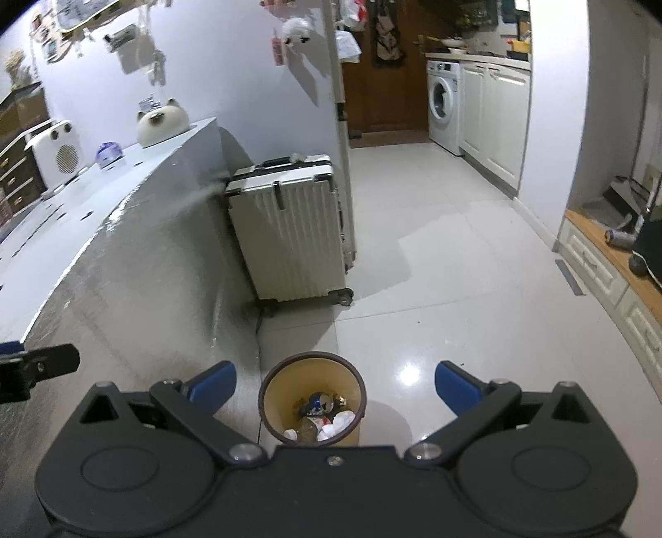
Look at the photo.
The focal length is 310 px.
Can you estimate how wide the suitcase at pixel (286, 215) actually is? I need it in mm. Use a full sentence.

Measured across, the suitcase at pixel (286, 215) comes to 337 mm.

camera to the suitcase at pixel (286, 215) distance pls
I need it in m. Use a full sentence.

Along the camera's viewing axis, the suitcase at pixel (286, 215) is 0.914 m out.

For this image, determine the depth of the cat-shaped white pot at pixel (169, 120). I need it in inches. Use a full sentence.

Seen from the camera, the cat-shaped white pot at pixel (169, 120) lies at a depth of 27.1 in.

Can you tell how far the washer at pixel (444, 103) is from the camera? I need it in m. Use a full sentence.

From the lens, the washer at pixel (444, 103) is about 2.116 m away.

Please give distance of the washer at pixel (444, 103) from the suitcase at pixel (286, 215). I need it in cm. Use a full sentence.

A straight line from the washer at pixel (444, 103) to the suitcase at pixel (286, 215) would be 206.0 cm long.

